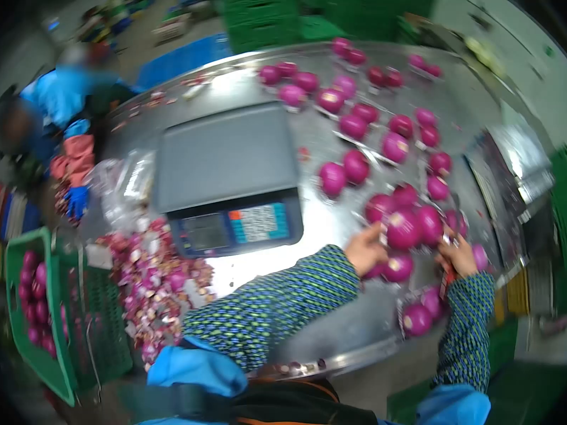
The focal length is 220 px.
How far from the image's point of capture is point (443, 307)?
365 millimetres

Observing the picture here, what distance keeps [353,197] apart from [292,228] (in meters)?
0.200

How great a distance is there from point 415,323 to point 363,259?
0.251m

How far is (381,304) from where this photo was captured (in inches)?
17.25

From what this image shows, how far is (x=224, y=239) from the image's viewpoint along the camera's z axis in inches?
18.82

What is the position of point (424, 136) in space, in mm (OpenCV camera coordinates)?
(436, -235, 542)

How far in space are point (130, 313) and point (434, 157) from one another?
95.7cm

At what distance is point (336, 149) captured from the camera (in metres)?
0.598

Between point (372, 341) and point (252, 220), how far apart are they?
0.434 m

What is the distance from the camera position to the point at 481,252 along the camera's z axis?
413 mm

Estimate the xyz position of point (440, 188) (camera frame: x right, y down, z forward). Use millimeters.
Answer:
(433, -65, 482)

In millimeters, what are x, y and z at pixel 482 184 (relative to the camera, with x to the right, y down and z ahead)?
(677, -92, 499)

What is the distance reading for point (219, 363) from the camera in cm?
17.6

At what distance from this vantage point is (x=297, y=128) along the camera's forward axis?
62.9cm

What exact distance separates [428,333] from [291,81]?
2.751 ft

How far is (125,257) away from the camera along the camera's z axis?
497mm

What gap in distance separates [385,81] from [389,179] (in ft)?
1.270

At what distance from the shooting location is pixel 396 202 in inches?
17.69
